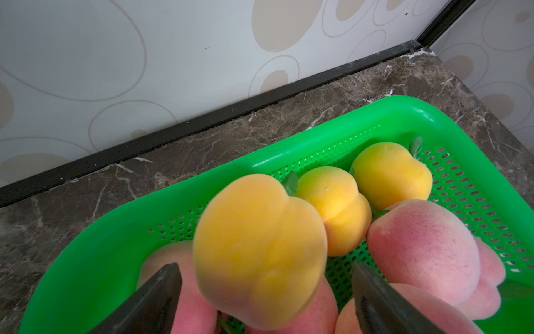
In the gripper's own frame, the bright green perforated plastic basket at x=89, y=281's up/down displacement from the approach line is 1.0 in down.
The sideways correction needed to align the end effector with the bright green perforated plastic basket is 4.3 in to the left.
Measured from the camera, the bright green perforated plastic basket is 4.6 in away.
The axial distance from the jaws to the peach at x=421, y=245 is 1.3 in.
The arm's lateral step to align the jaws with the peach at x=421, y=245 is 4.4 in to the right.
